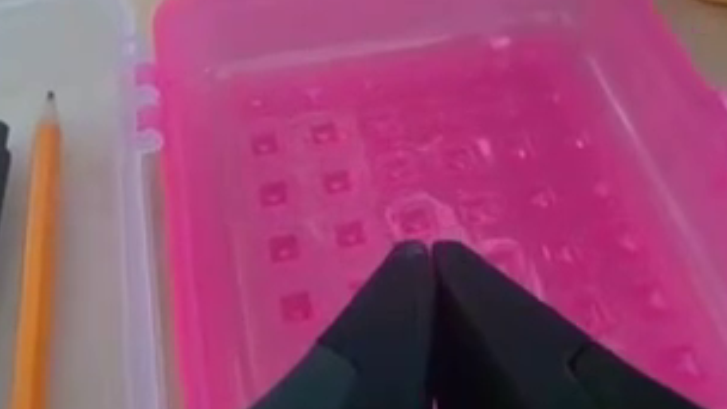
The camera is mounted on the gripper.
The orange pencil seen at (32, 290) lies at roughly 18.6 centimeters from the camera.
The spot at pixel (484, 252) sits 19.7 centimeters from the camera.
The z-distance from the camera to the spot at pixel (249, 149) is 21.6 centimeters.
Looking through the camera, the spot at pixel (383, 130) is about 21.9 centimeters away.
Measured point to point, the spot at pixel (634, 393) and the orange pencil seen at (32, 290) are 15.7 centimeters apart.
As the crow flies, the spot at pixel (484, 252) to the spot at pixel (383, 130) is 4.7 centimeters.
